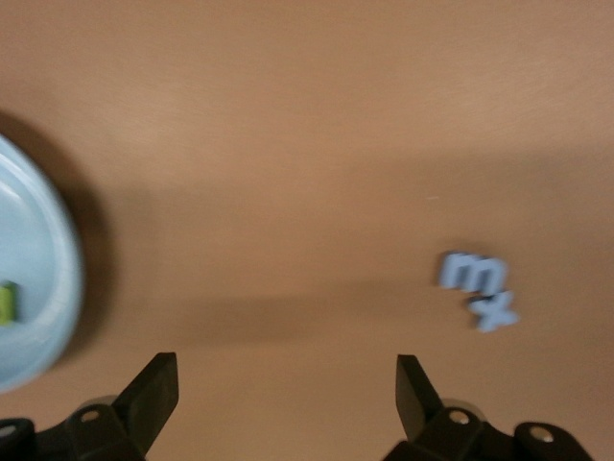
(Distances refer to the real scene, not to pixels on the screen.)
distance from the spot at pixel 450,264 to the spot at pixel 290,59? Roughly is fine. Tell me briefly.
Answer: approx 16 cm
please estimate depth for the spot at pixel 478,327
Roughly is fine. Tell me briefly.
Answer: Roughly 25 cm.
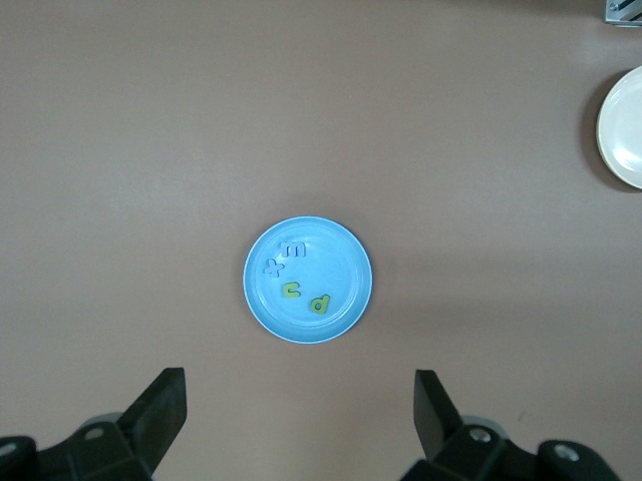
distance from the spot at pixel 329,103 to the spot at pixel 357,143? Roughly is fine. Tell me briefly.
Answer: approx 8 cm
please estimate depth for the spot at pixel 474,399
Roughly is fine. Tell me briefly.
Answer: Roughly 65 cm.
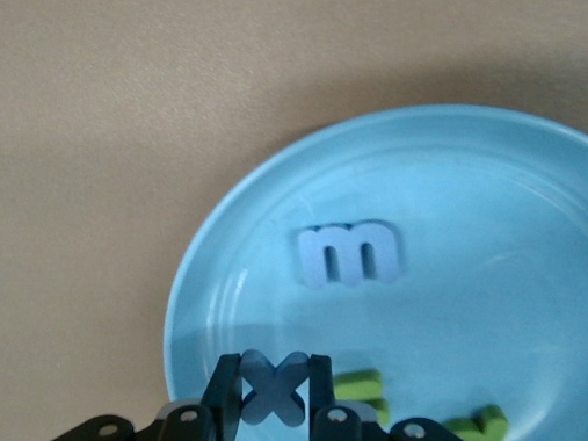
distance from the spot at pixel 441,214 to the spot at pixel 212,109? Roughly is fine. Tell me briefly.
Answer: approx 10 cm
please estimate depth for the spot at pixel 237,317
Roughly is fine. Tell me briefly.
Answer: Roughly 19 cm.
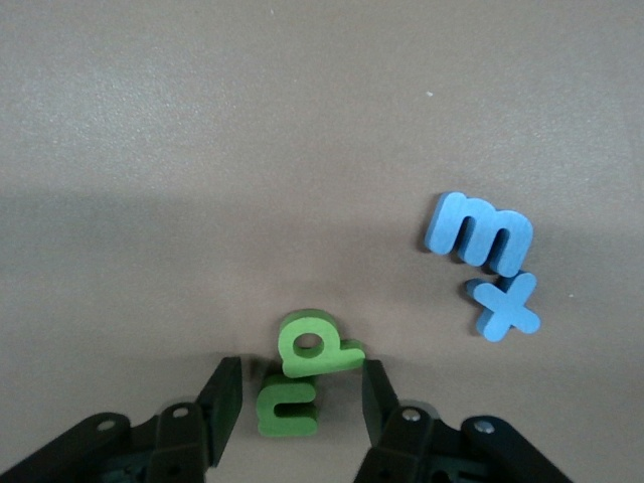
distance from the spot at pixel 373,329 to the spot at pixel 469,352? Roughly is fine. Tell me briefly.
Answer: approx 4 cm
please estimate depth for the spot at pixel 373,329
Roughly is fine. Tell me briefly.
Answer: Roughly 16 cm.
